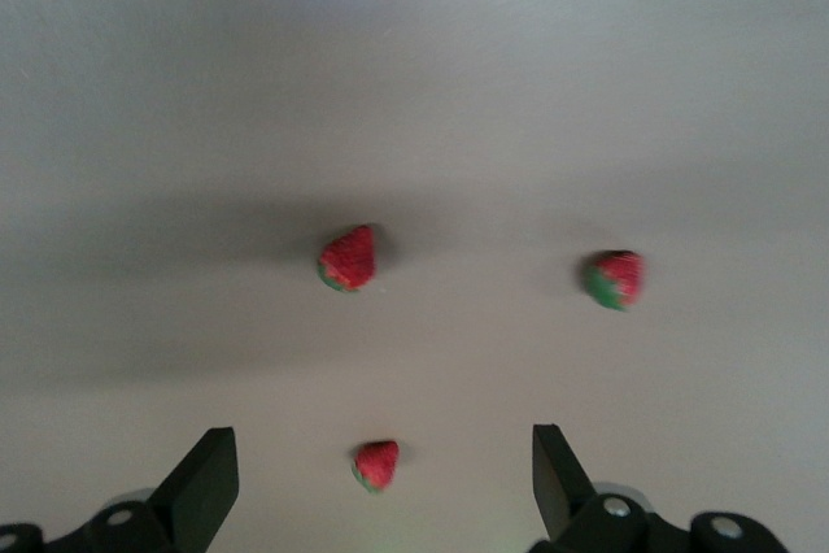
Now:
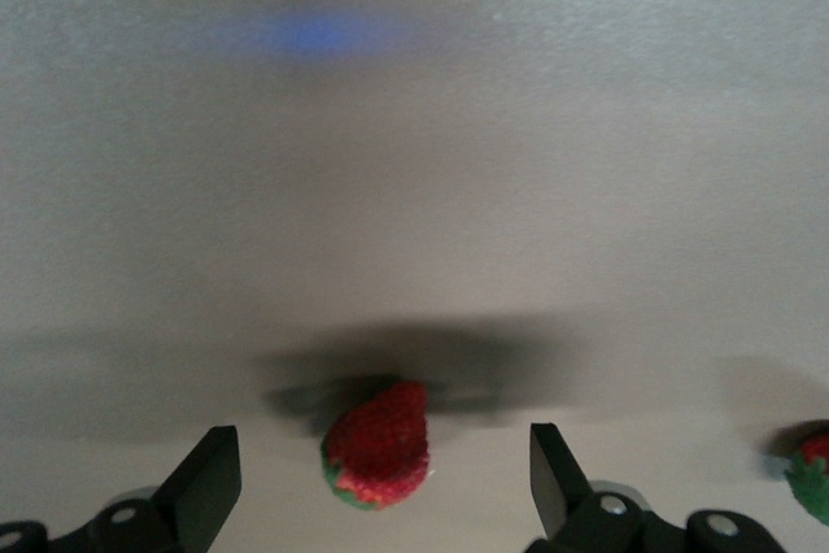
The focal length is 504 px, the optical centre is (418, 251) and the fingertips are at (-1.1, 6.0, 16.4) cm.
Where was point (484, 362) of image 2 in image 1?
[404, 214]
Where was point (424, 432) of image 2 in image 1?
[372, 253]
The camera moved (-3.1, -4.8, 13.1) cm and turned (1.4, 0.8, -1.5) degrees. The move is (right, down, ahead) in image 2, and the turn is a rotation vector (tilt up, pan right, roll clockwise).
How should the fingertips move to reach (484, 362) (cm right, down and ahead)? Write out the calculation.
Same point in image 1: (404, 214)
Lens distortion: small
Without the rotation = (404, 214) rotated by (-1.4, -0.8, 1.5) degrees = (398, 226)
Shift in y = 226 − 362 = -136 px
Pixels from centre = 226 − 251 = -25 px
Depth = (focal length × move down − pixels from centre × move ahead) / shift = (504 × (-4.8) − (-25) × 13.1) / (-136) = (-2419.2 − (-327.5)) / (-136) = -2091.7 / (-136) = 15.4 cm
Right of the camera = (x − centre x) × depth / focal length = (484 − 418) × 15.4 / 504 = 2.0 cm
Down from the camera = (y − centre y) × depth / focal length = (362 − 251) × 15.4 / 504 = 3.4 cm
From the fingertips = (right, down, depth) − fingertips = (2.0, 3.4, 15.4) − (-1.1, 6.0, 16.4) = (3.1, -2.6, -1.0) cm
Between the fingers? no
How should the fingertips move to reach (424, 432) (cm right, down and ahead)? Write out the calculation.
Same point in image 1: (372, 253)
Lens distortion: small
Without the rotation = (372, 253) rotated by (-1.4, -0.8, 1.5) degrees = (365, 264)
Shift in y = 264 − 432 = -168 px
Pixels from centre = 264 − 251 = 13 px
Depth = (focal length × move down − pixels from centre × move ahead) / shift = (504 × (-4.8) − 13 × 13.1) / (-168) = (-2419.2 − 170.3) / (-168) = -2589.5 / (-168) = 15.4 cm
Right of the camera = (x − centre x) × depth / focal length = (424 − 418) × 15.4 / 504 = 0.2 cm
Down from the camera = (y − centre y) × depth / focal length = (432 − 251) × 15.4 / 504 = 5.5 cm
From the fingertips = (right, down, depth) − fingertips = (0.2, 5.5, 15.4) − (-1.1, 6.0, 16.4) = (1.3, -0.5, -1.0) cm
Between the fingers? yes
